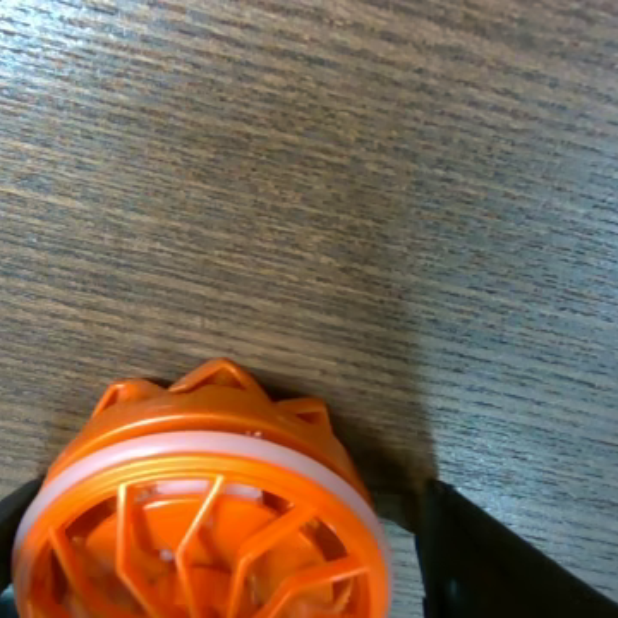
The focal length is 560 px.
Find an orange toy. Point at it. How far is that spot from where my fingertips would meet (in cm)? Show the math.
Where the fingertips would meet: at (236, 508), depth: about 9.5 cm
Orange toy: at (199, 515), depth: about 7.0 cm
Ahead = object depth - fingertip depth = 7.0 - 9.5 = -2.5 cm
Right of the fingertips: about -0.4 cm
Down from the fingertips: about -0.8 cm
Straight-line distance = sqrt(ahead^2 + right^2 + down^2) = sqrt((-2.5)^2 + (-0.4)^2 + (-0.8)^2) = 2.7 cm
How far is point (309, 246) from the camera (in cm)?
8.0
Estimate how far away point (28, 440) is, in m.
0.093
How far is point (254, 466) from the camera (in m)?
0.068
